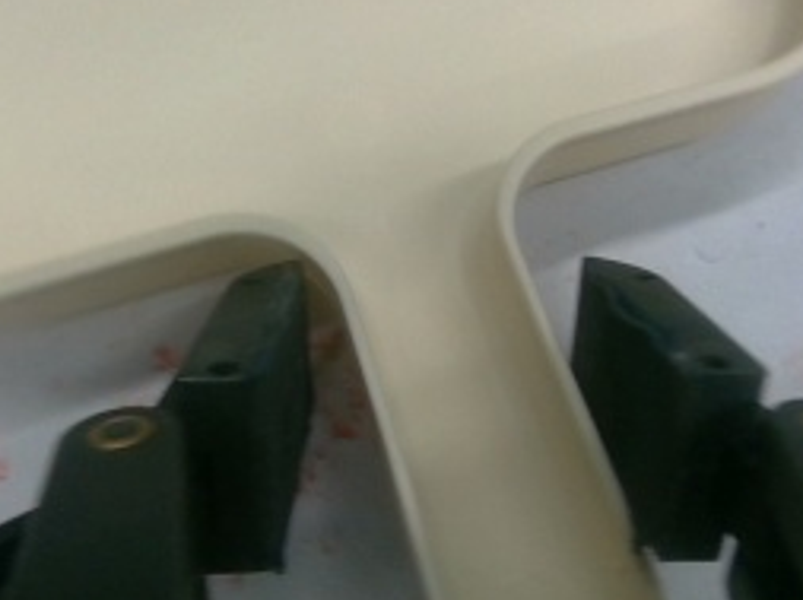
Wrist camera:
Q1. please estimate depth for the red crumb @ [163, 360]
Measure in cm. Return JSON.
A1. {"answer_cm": 10.7}

